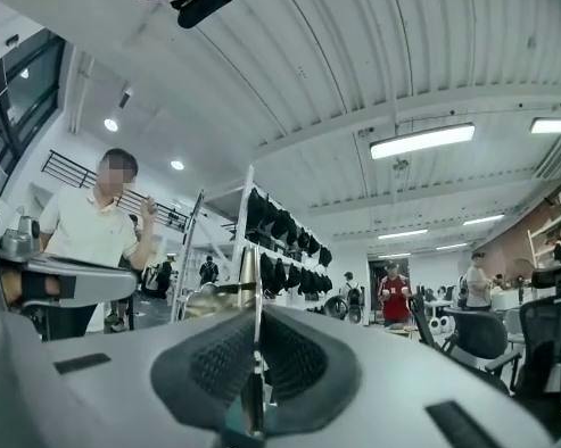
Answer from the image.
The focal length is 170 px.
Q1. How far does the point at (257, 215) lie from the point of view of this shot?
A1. 44.1 inches.

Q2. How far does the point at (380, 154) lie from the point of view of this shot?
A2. 65.9 inches.

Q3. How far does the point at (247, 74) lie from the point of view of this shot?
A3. 50.7 inches.

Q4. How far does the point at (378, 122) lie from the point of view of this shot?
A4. 58.8 inches.

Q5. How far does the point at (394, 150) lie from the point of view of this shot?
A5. 62.7 inches.

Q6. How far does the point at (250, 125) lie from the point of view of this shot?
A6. 73.9 inches.

